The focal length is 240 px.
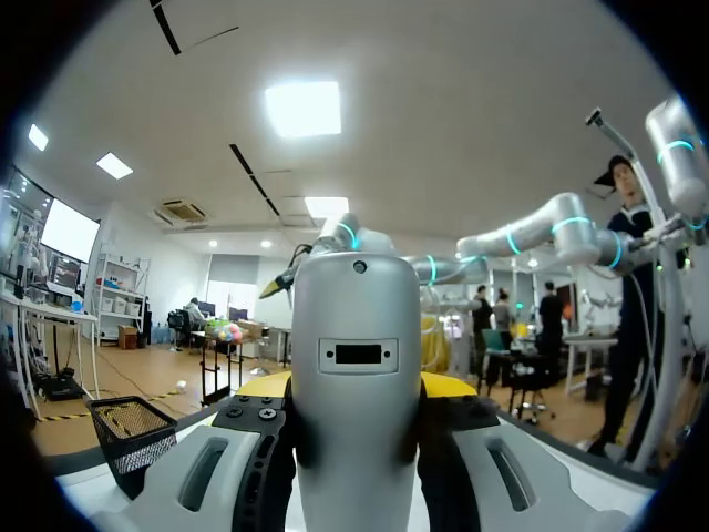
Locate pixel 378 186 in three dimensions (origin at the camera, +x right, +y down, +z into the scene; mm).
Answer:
(231, -1102, 2805)

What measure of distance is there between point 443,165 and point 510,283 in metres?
3.378

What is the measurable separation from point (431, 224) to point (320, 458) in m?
3.915

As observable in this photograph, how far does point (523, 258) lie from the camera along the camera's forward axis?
413.9 centimetres

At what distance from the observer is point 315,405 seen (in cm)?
7.1

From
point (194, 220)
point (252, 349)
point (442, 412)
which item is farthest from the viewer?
point (252, 349)

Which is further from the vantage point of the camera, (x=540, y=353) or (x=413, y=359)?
(x=540, y=353)

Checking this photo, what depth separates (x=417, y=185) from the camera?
271.5 cm

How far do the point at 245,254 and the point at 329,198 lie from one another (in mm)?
3152

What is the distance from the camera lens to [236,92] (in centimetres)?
129.5

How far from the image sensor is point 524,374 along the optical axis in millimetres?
1702

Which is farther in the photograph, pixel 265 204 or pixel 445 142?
pixel 265 204

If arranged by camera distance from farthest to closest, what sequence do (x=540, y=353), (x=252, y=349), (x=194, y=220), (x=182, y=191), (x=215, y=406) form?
1. (x=252, y=349)
2. (x=194, y=220)
3. (x=182, y=191)
4. (x=540, y=353)
5. (x=215, y=406)

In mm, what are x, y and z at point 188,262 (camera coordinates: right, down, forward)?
(-4065, -292, 4503)

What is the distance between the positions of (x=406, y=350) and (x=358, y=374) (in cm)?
1.8

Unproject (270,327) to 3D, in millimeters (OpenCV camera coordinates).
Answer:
(-1866, 1114, 4591)

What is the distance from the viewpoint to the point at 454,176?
2.443 meters

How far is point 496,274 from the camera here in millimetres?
4539

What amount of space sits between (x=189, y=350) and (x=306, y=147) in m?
4.388

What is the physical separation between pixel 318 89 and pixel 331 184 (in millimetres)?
1478

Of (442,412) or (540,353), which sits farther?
(540,353)

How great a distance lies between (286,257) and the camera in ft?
17.213

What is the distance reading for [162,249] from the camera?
366.3 cm
